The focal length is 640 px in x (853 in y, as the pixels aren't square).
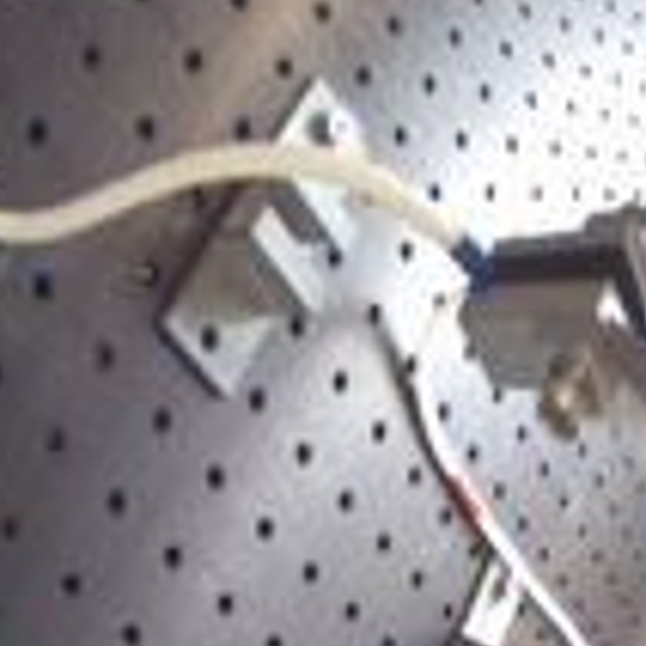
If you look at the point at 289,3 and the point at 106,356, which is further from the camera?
the point at 289,3

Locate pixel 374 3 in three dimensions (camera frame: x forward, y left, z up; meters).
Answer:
(0.241, -0.020, 0.095)

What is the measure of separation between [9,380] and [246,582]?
9.6 centimetres

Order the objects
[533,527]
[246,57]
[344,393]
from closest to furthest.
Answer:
[246,57], [344,393], [533,527]

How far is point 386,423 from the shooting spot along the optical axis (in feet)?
0.822

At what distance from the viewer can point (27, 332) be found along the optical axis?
175mm

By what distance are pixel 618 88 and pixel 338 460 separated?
0.808 ft

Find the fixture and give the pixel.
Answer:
(265, 252)

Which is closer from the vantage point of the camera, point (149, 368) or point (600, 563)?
point (149, 368)

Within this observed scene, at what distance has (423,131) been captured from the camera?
0.843ft

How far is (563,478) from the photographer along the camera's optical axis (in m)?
0.318

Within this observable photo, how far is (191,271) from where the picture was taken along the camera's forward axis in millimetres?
203

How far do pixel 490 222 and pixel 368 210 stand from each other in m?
0.069

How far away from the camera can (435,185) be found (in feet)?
0.866

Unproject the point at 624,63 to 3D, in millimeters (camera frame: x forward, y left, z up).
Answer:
(348, -183, 119)

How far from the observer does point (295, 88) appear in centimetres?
22.3

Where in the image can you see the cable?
(143,198)

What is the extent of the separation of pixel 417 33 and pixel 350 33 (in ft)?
0.115

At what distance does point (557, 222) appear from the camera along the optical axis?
0.310 m
